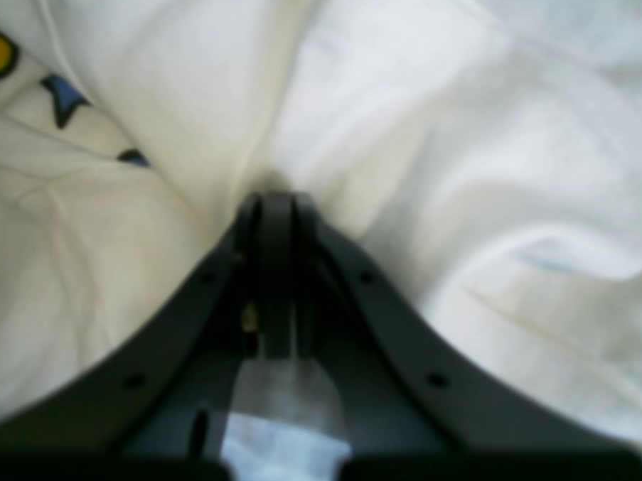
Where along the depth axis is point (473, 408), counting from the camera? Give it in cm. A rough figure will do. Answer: approximately 6 cm
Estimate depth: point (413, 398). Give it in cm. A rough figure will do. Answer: approximately 6 cm
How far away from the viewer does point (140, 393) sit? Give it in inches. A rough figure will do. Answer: approximately 2 in
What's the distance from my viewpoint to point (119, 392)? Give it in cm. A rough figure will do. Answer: approximately 6 cm
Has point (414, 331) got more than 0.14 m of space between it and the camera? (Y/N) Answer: N
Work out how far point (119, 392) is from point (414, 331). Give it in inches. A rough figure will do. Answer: approximately 2 in
